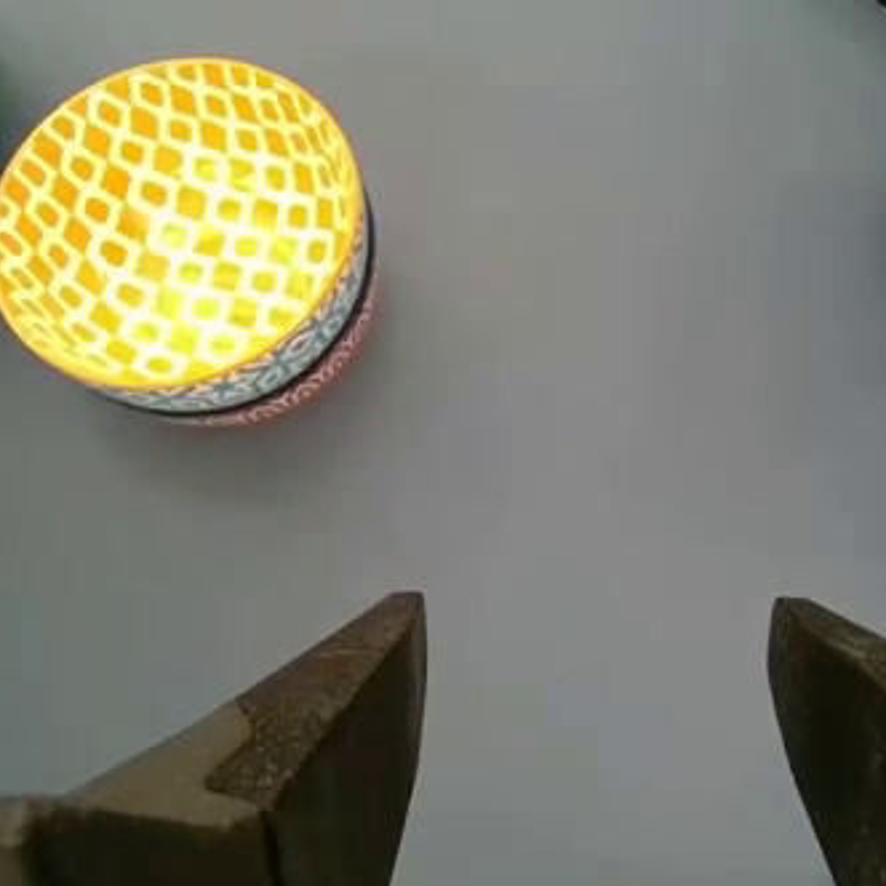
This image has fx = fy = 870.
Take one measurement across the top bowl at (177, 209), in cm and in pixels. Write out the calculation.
Real span ≈ 11.7 cm
Edges: (21, 337), (323, 112)
Apparent span = √((323 − 21)² + (337 − 112)²) = 377 px
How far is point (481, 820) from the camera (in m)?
0.32
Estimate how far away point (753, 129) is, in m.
0.36
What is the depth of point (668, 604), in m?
0.33
